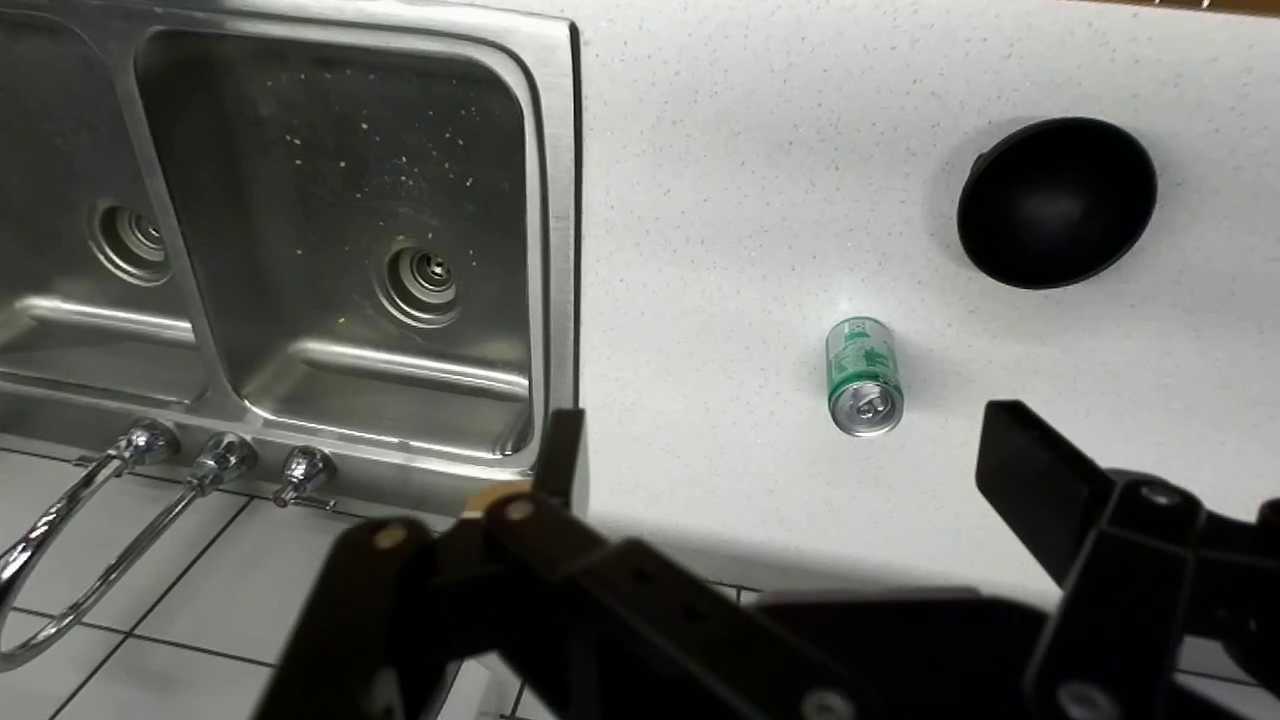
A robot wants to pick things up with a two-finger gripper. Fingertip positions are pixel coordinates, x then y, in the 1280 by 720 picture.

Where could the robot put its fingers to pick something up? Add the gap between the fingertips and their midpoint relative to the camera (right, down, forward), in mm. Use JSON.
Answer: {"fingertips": [[815, 392], [914, 382]], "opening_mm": 77, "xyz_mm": [174, 29, 586]}

